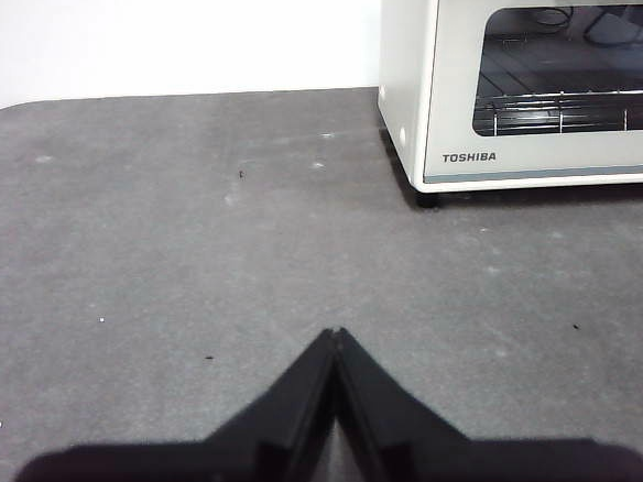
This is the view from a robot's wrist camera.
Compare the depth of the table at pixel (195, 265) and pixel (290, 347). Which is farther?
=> the table at pixel (195, 265)
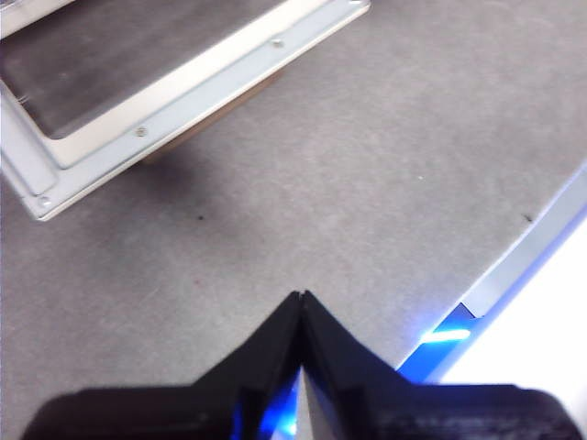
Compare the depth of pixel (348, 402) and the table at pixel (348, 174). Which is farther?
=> the table at pixel (348, 174)
